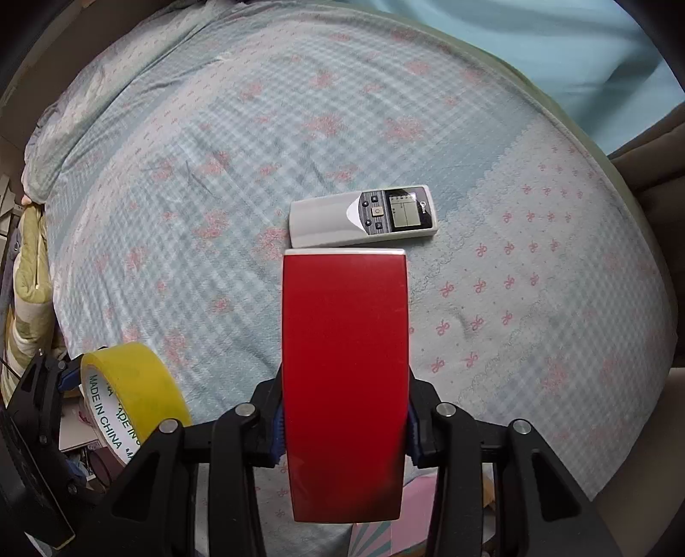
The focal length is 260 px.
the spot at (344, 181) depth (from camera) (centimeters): 28.2
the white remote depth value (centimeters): 26.0
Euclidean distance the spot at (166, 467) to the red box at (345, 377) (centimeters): 6.1
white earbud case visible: No.
